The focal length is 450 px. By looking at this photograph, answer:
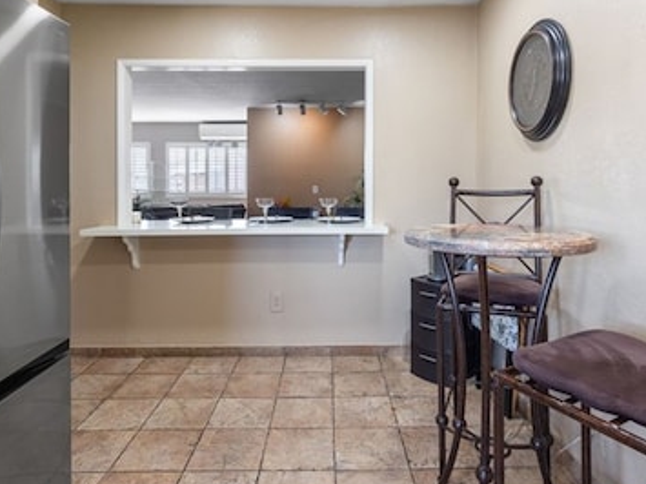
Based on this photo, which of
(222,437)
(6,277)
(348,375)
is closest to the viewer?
(6,277)

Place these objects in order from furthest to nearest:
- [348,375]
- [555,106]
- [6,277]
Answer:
1. [348,375]
2. [555,106]
3. [6,277]

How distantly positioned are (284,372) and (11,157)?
2181 mm

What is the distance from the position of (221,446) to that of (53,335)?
3.54 ft

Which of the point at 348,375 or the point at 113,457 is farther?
the point at 348,375

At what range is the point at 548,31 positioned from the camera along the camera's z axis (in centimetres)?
191

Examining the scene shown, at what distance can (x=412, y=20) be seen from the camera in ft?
9.74

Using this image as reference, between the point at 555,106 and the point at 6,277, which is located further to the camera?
the point at 555,106

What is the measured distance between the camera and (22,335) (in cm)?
128

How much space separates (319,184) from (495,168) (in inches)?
161

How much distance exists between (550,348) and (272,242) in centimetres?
221

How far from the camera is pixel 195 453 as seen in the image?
2.15m

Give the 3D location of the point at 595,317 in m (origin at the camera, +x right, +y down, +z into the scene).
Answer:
(1.04, 0.28, 1.75)

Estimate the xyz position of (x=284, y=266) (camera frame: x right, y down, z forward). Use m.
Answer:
(-0.26, 0.15, 3.22)

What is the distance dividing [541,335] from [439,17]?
2.31m

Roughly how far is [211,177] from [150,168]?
4.07ft

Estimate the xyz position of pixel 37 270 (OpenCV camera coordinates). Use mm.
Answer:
(-806, 71, 1312)

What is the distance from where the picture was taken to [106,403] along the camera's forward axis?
8.66 feet

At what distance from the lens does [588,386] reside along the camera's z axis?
1.04m

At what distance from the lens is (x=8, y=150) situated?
3.86ft

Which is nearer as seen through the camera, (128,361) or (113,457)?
(113,457)

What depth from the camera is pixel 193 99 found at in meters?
6.23

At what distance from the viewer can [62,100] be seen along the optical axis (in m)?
1.39
